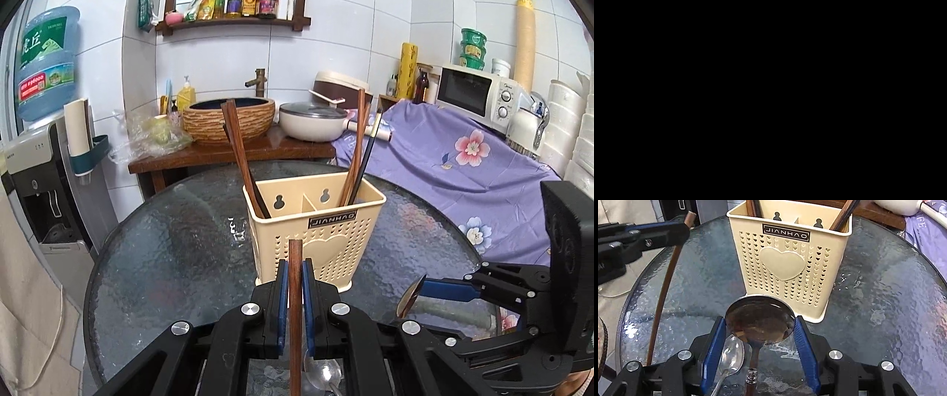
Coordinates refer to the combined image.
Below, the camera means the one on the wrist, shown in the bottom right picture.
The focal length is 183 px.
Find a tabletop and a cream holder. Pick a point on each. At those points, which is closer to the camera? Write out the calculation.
Tabletop: at (892, 304), depth ≈ 27.2 cm
Cream holder: at (789, 257), depth ≈ 20.7 cm
Comparison: 20.7 < 27.2
Closer: cream holder
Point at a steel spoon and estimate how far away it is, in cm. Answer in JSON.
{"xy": [730, 363], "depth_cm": 21.3}
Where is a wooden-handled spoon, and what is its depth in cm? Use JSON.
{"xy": [759, 323], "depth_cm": 11.4}
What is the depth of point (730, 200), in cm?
105.0
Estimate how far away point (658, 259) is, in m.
0.43
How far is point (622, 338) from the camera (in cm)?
25.0
